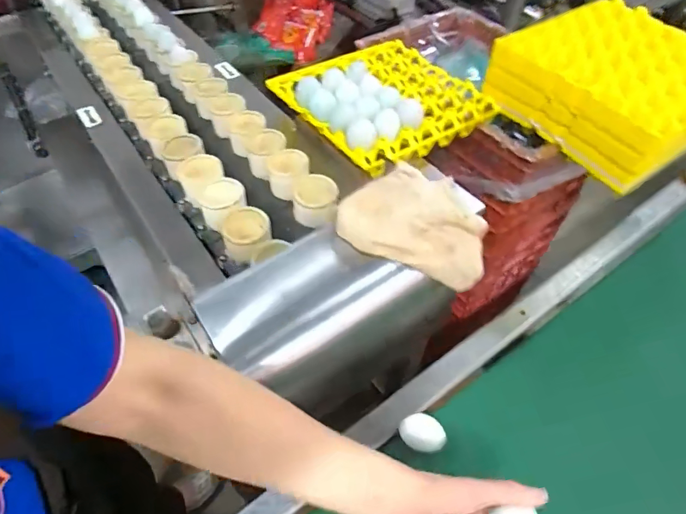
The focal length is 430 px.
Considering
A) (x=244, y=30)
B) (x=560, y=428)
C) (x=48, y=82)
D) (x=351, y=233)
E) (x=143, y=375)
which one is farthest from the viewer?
(x=244, y=30)

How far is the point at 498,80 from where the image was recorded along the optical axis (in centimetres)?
70.7

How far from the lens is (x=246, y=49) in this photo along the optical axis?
174.1cm

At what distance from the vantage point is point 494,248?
875 millimetres

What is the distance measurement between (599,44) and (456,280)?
48.4 cm

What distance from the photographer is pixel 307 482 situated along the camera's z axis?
0.364 m

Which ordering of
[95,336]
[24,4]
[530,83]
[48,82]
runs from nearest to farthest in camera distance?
[95,336], [530,83], [24,4], [48,82]

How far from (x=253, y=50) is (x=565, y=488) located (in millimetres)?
1753

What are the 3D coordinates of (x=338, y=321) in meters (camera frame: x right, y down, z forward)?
(-0.005, 0.072, 0.487)

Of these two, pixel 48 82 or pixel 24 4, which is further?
pixel 48 82

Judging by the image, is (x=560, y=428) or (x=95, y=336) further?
(x=560, y=428)

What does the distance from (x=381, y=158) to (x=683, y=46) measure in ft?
1.673

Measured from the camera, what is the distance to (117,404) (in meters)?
0.323

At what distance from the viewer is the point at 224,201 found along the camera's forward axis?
0.594 metres

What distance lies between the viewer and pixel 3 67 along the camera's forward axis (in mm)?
1390

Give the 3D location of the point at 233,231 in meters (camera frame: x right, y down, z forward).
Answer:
(-0.141, -0.033, 0.560)

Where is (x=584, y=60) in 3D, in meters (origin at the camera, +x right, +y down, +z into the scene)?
(0.370, -0.301, 0.664)

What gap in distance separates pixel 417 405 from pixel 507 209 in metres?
0.389

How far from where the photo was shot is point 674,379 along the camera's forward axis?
580 mm

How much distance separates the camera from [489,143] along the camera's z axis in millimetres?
710

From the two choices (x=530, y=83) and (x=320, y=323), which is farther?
(x=530, y=83)

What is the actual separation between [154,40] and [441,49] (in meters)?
0.619

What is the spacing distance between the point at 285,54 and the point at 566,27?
4.272 feet
